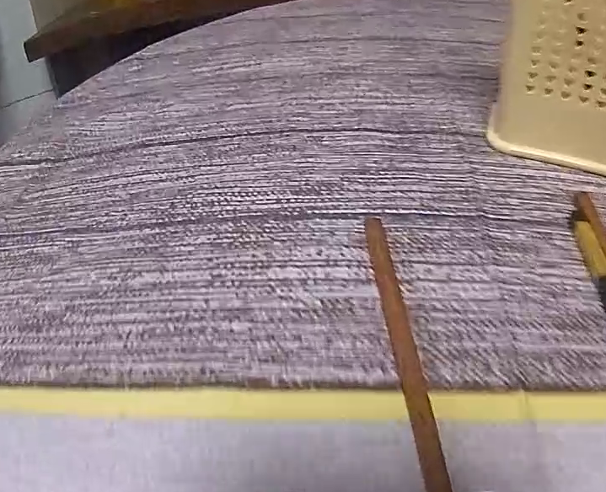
> closest to cam between pixel (96, 124) and pixel (20, 328)?
pixel (20, 328)
> closest to cam between pixel (102, 47) and pixel (193, 259)?
pixel (193, 259)
> closest to cam between pixel (244, 118) and pixel (115, 344)?
pixel (115, 344)
